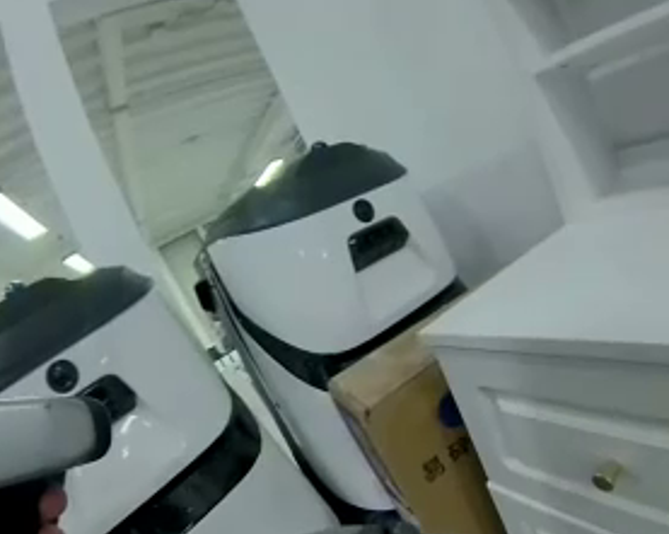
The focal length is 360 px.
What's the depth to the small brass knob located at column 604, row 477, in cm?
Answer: 22.4 centimetres from the camera.
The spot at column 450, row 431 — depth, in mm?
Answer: Roughly 515 millimetres from the viewpoint.
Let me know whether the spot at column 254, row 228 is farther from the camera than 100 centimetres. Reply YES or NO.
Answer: NO
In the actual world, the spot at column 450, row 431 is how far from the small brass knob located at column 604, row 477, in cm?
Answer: It's about 30.8 centimetres.
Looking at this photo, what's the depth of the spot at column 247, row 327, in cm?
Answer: Estimated at 91.7 centimetres.
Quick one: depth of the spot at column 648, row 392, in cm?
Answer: Estimated at 19.4 centimetres.
